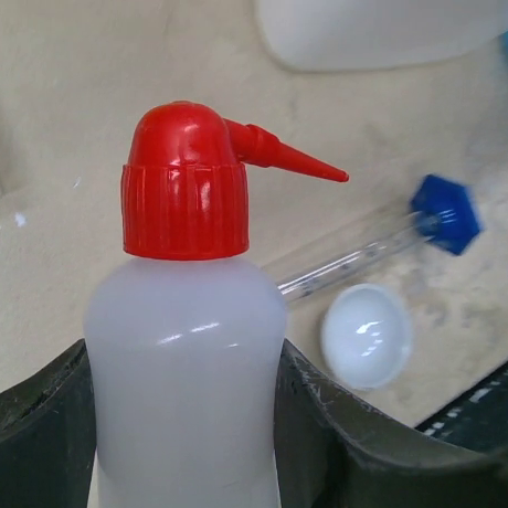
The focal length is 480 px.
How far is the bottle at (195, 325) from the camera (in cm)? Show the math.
Real span ~ 5.1 cm
Opposite edges: (88, 304), (281, 343)
Span in the image = sqrt((281 - 88)**2 + (343 - 304)**2) = 197 px
Depth = focal length * real span / span in the image = 480 * 5.1 / 197 = 12.4 cm
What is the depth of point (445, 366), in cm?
33.8
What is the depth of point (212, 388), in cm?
11.6
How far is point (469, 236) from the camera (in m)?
0.296
